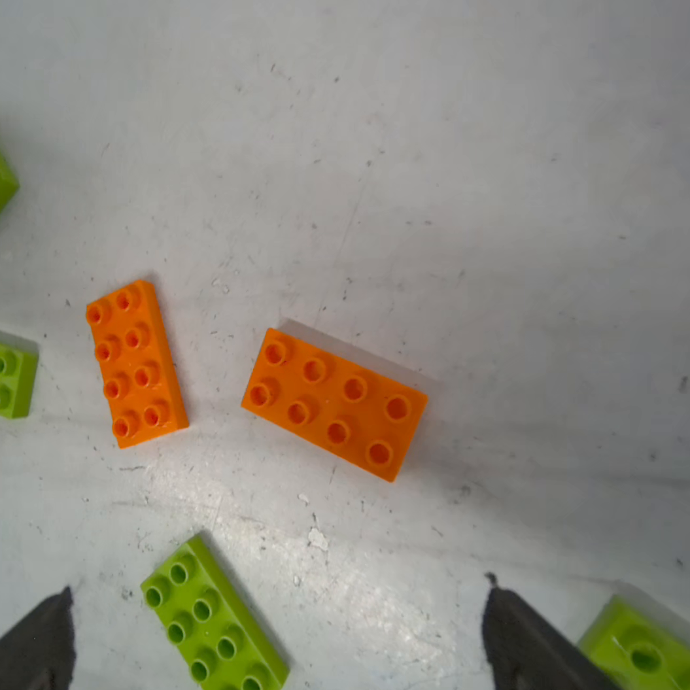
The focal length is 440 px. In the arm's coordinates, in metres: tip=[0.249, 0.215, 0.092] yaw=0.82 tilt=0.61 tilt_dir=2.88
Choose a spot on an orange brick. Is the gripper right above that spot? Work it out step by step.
Orange brick: pixel (314, 393)
Spot straight below the gripper: (351, 523)
Error right in the picture ~ -0.012 m
Error up in the picture ~ 0.046 m
Picture right, in the arm's axes = (cos(yaw), sin(yaw)) = (cos(0.82), sin(0.82)) = (0.682, 0.731)
Picture up, in the arm's axes = (-sin(yaw), cos(yaw)) = (-0.731, 0.682)
Move = error right * picture right + error up * picture up = -0.012 * (0.682, 0.731) + 0.046 * (-0.731, 0.682) = (-0.042, 0.023) m
New position = tip + move = (0.249, 0.215) + (-0.042, 0.023) = (0.207, 0.238) m
Length of the move = sqrt((-0.042)**2 + 0.023**2) = 0.048 m
Lined up (within 0.02 m)? 0.048 >= 0.02, so no
